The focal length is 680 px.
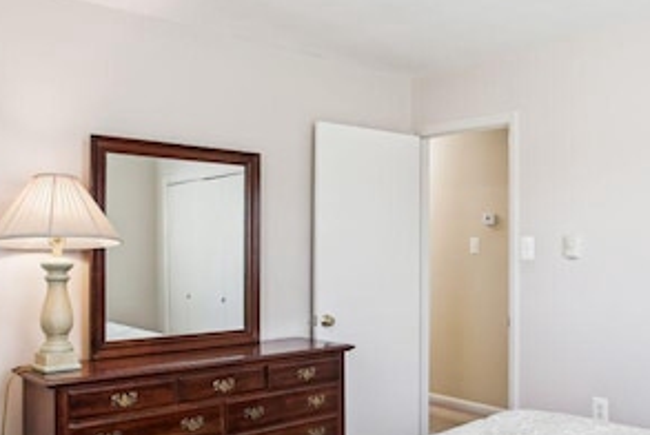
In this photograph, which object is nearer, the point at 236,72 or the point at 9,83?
the point at 9,83

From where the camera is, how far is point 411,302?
13.3 feet

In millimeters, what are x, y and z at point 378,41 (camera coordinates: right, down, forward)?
(299, -891, 3652)

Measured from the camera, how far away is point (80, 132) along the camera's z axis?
3.25 metres

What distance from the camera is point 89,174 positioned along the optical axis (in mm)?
3206

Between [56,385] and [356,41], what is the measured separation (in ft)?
7.05

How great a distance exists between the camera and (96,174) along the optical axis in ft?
10.5

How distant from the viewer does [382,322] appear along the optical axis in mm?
3922

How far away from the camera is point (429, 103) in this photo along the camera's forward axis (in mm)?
4207

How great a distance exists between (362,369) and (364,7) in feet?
6.23

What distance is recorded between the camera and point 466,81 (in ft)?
13.0

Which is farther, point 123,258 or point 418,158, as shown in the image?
point 418,158

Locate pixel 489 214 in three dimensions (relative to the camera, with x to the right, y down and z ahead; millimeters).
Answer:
(1245, -26, 5048)

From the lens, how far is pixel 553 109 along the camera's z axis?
3450 mm

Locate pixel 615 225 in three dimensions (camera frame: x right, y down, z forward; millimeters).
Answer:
(1402, 29, 3114)

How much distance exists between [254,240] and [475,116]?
1413 millimetres

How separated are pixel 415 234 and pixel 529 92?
3.50 ft

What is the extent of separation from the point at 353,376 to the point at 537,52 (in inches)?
79.5

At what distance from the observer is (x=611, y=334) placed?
3.09m

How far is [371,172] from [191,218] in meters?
1.05
